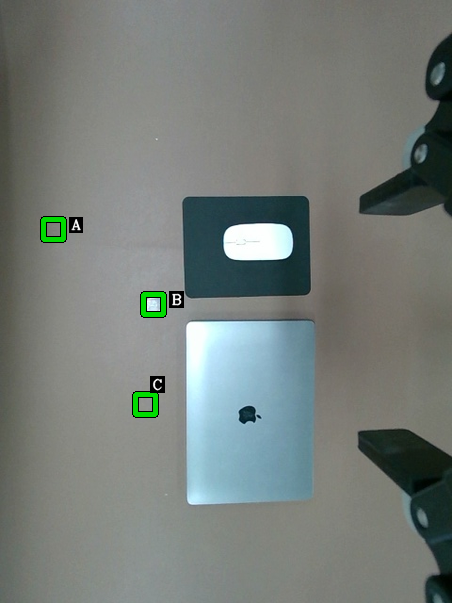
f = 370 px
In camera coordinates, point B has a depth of 58.7 centimetres.
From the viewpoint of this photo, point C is 59.2 centimetres away.
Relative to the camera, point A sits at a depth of 57.0 centimetres.
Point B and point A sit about 19.6 centimetres from each other.
